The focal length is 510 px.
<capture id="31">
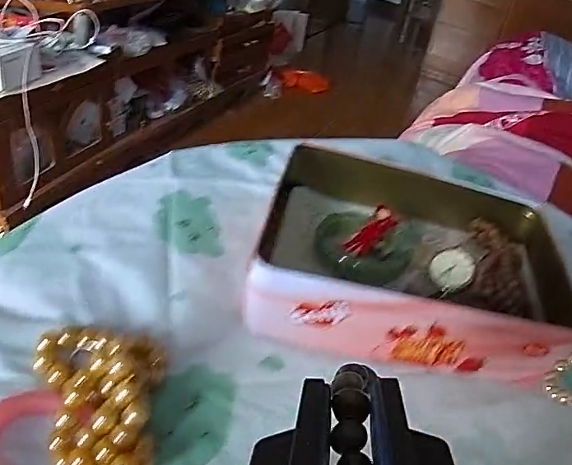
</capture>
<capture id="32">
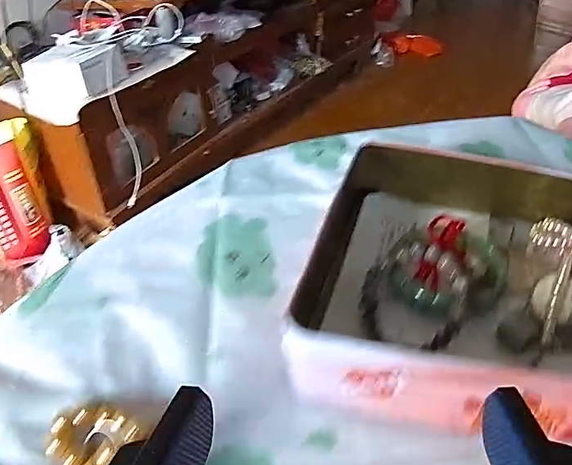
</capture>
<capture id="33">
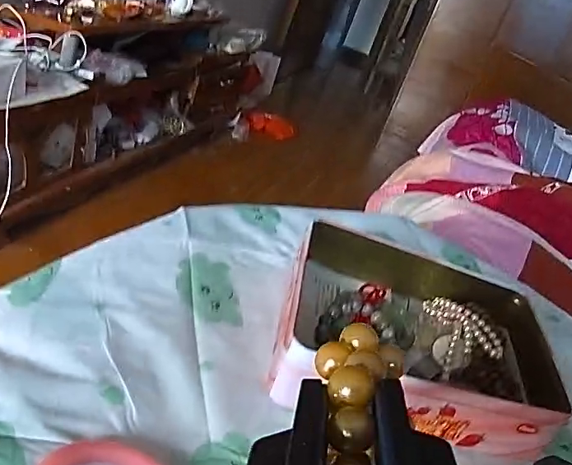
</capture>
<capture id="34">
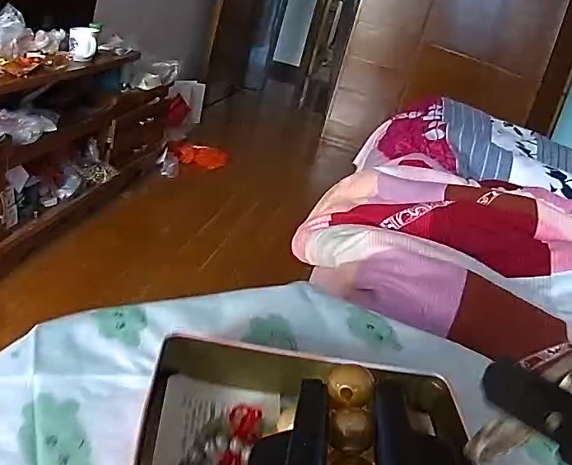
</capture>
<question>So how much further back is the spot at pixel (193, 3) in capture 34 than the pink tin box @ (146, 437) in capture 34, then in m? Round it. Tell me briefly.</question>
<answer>2.4 m behind.</answer>
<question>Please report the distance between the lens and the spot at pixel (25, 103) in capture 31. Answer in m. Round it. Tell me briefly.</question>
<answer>Roughly 1.0 m.</answer>
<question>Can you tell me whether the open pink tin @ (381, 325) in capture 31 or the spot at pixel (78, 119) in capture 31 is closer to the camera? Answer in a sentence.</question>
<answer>The open pink tin @ (381, 325) in capture 31 sits closer.</answer>
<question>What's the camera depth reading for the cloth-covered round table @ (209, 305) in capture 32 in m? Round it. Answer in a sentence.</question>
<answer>The cloth-covered round table @ (209, 305) in capture 32 sits about 0.3 m away.</answer>
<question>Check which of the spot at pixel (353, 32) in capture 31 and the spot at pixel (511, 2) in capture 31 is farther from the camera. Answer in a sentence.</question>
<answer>That would be the spot at pixel (353, 32) in capture 31.</answer>
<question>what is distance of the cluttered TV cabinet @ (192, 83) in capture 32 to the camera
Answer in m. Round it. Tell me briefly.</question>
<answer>1.3 m.</answer>
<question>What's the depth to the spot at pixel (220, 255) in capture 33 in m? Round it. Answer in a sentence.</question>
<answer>It's roughly 0.4 m from the lens.</answer>
